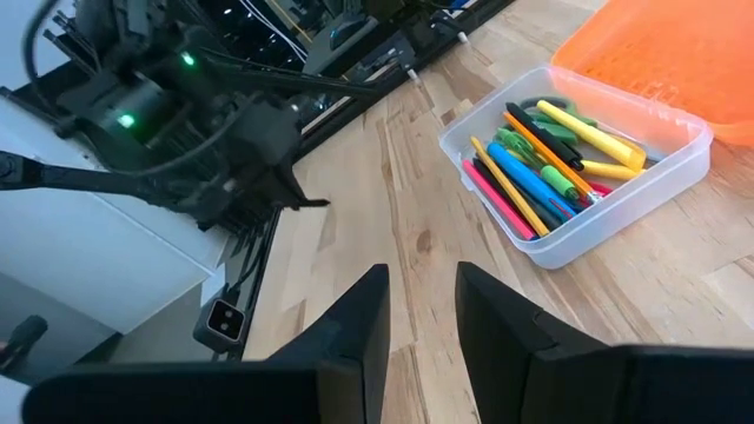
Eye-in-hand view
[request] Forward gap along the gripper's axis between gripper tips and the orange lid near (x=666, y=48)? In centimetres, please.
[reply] 26.2 cm
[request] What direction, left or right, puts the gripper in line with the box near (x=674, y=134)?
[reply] Right
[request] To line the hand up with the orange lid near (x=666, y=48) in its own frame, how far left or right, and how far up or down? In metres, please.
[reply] Right: 0.232 m / up: 0.074 m
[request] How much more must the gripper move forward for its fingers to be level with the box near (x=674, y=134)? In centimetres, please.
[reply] 15.5 cm
